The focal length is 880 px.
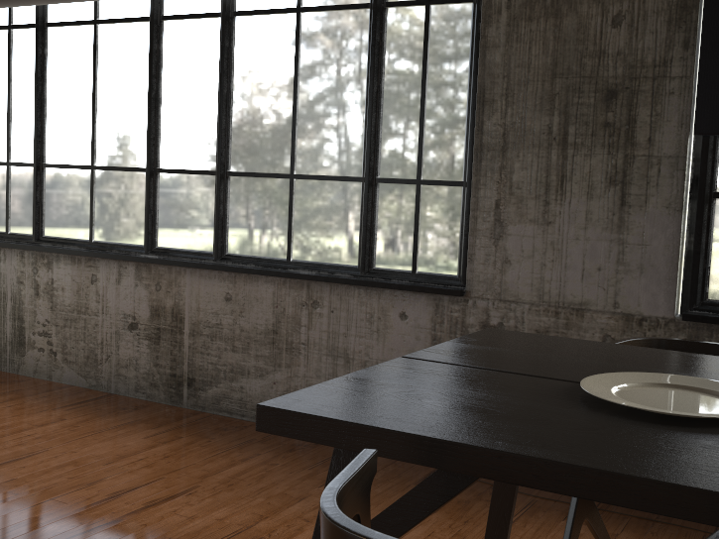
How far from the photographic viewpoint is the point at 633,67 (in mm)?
4424

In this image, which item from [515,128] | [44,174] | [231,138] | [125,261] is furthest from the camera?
[44,174]

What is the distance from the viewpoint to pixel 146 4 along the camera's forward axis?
6.08 m

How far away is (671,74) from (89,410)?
162 inches

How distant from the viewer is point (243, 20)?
5.70m

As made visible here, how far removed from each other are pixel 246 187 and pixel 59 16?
2.09 metres

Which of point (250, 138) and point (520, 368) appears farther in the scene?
point (250, 138)

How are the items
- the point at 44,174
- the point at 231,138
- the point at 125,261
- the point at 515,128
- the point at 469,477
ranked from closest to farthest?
the point at 469,477, the point at 515,128, the point at 231,138, the point at 125,261, the point at 44,174

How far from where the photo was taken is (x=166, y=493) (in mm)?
4357

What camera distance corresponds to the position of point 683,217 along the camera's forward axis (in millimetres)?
4379

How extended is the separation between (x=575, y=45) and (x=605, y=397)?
2.74 m

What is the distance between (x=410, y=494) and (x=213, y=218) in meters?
4.04

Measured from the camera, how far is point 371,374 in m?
2.60

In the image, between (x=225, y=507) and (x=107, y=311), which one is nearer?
(x=225, y=507)

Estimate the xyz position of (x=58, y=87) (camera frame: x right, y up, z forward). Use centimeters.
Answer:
(-222, 134, 654)

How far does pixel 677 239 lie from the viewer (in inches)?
172

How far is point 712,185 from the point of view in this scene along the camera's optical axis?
4359 mm

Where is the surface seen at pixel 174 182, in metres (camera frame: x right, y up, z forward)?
(-1.27, 0.60, 6.06)

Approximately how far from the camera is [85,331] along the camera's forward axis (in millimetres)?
6402

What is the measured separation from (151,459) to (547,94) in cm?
293

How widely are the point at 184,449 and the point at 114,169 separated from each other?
7.40 ft

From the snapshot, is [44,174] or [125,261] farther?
[44,174]

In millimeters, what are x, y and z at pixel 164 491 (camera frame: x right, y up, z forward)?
(-965, -1101, 4383)
